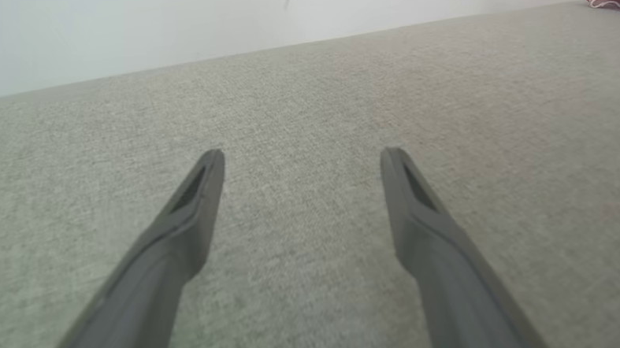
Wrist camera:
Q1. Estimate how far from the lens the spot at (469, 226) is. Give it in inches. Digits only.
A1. 4.5

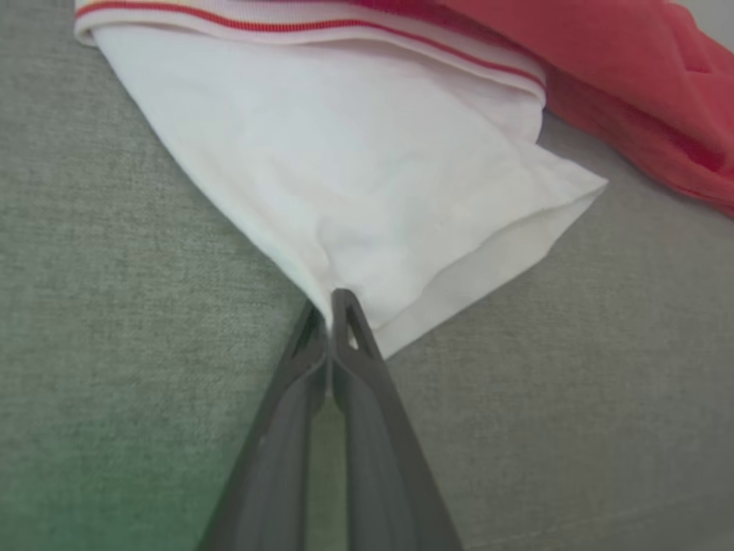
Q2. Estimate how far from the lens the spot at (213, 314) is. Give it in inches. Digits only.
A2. 3.5

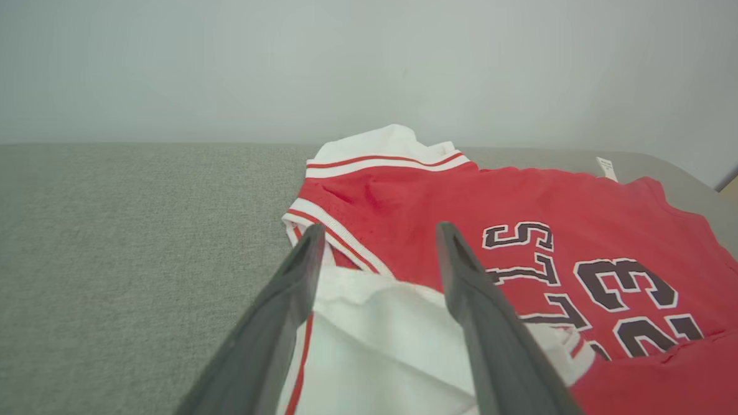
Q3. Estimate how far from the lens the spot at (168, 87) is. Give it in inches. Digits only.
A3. 15.2

